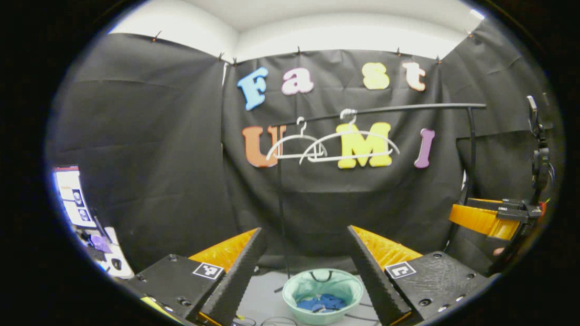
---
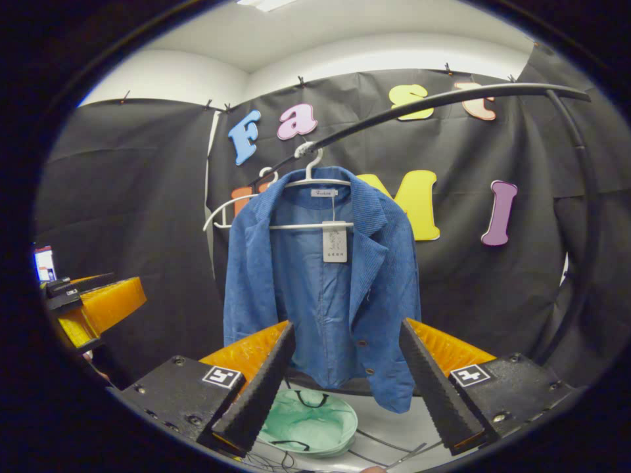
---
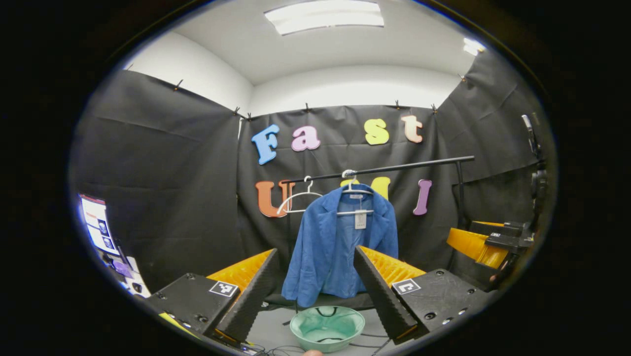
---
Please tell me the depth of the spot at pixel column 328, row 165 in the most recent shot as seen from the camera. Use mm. 1055 mm.
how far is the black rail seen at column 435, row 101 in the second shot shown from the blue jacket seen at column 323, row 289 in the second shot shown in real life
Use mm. 421 mm.
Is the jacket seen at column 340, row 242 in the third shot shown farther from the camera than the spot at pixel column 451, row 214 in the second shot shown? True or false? False.
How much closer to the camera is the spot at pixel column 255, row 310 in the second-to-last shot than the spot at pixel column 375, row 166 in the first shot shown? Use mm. 480 mm.
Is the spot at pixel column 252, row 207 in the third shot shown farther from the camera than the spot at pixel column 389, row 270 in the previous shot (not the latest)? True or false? True.
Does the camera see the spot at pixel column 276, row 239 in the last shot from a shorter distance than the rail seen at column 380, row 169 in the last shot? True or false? False.
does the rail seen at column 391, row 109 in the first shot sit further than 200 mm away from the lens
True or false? True.
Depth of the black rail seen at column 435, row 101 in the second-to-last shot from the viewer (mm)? 173 mm.
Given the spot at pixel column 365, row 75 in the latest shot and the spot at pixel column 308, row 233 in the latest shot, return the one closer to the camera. The spot at pixel column 308, row 233 in the latest shot.
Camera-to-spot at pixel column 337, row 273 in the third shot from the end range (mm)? 600 mm.
